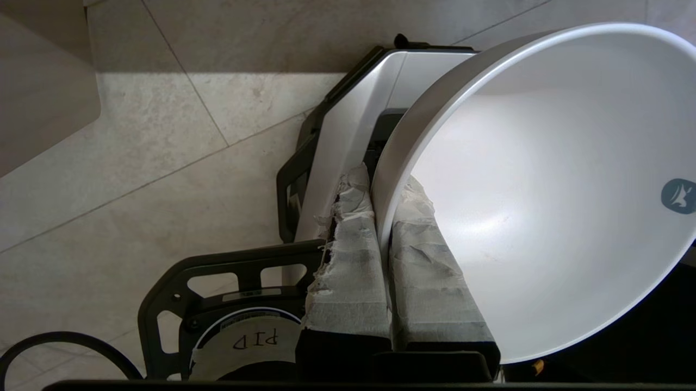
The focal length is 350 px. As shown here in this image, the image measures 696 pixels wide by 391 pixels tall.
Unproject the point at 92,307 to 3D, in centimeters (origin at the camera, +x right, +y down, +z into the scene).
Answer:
(-64.4, 27.1, 87.2)

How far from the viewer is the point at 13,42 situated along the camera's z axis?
0.421 m

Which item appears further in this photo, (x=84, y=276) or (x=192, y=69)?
(x=84, y=276)

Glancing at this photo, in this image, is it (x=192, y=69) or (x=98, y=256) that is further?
(x=98, y=256)

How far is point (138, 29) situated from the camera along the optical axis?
65.1cm

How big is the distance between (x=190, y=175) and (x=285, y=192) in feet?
0.981

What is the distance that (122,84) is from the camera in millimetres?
684

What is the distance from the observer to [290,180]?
2.021 feet

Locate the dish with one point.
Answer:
(544,190)

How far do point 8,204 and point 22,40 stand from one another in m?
0.471

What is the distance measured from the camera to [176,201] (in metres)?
0.808

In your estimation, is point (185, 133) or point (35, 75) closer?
point (35, 75)

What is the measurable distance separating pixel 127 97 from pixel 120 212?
0.858 ft

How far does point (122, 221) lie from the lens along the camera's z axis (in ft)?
2.625

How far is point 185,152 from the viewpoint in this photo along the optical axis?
2.520 ft

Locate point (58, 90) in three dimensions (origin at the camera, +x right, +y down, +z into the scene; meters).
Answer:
(-0.429, -0.162, 0.514)

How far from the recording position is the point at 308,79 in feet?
2.498

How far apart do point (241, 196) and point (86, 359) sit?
0.633 meters
